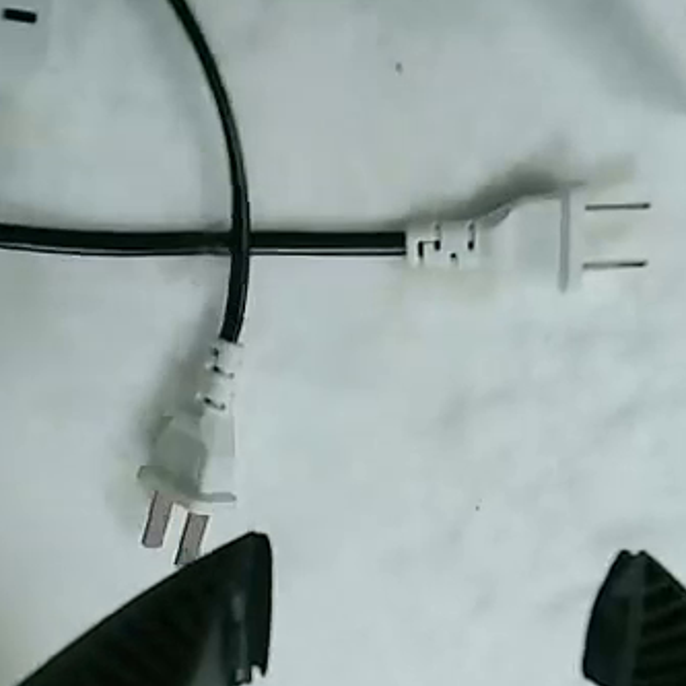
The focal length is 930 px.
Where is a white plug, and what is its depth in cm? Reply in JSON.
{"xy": [569, 233], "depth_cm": 20.1}
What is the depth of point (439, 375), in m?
0.224
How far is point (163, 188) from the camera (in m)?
0.205
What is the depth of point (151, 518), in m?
0.227
